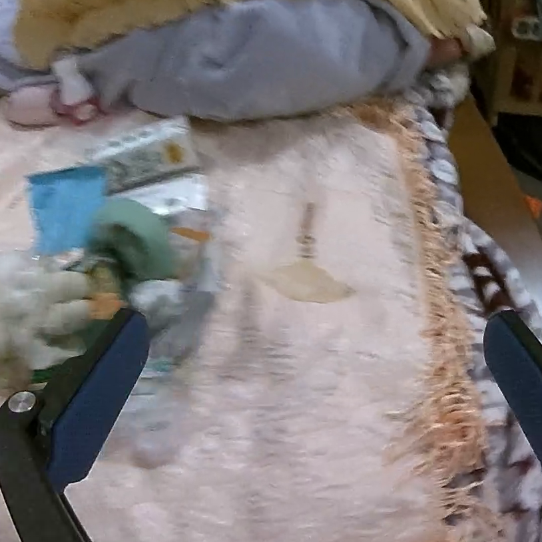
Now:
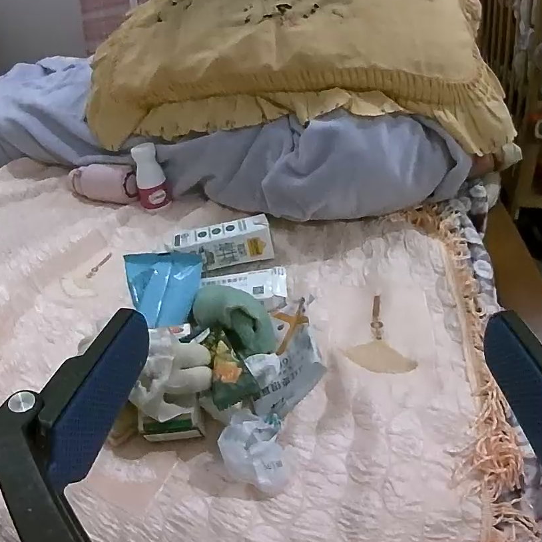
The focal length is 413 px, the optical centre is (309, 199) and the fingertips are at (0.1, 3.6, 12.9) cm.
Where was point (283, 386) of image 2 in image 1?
[182, 321]
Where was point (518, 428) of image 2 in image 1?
[481, 386]
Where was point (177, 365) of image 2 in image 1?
[52, 299]
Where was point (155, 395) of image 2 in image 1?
[30, 338]
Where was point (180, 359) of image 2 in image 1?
[56, 292]
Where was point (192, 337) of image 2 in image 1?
[79, 264]
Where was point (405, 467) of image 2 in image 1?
[325, 434]
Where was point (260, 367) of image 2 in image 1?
[151, 297]
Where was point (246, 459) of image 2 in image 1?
[124, 417]
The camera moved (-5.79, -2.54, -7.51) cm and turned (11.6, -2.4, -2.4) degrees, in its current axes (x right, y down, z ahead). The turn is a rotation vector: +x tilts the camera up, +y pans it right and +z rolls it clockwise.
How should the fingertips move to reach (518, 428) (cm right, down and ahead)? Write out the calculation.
Same point in image 1: (481, 386)
Lens distortion: too large to triangulate
Depth ≈ 25.1 cm
Right of the camera ≈ 16.0 cm
Down from the camera ≈ 17.6 cm
Offset = (right, down, depth) − fingertips = (16.0, 17.6, 25.1) − (0.1, 3.6, 12.9) = (15.9, 14.0, 12.2) cm
Between the fingers? no
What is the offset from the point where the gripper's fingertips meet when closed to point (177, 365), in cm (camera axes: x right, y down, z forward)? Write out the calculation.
Same point in image 1: (52, 299)
Lens distortion: too large to triangulate
Depth ≈ 27.9 cm
Right of the camera ≈ -9.9 cm
Down from the camera ≈ 12.4 cm
Offset = (right, down, depth) − fingertips = (-9.9, 12.4, 27.9) − (0.1, 3.6, 12.9) = (-10.0, 8.8, 15.0) cm
Between the fingers? no
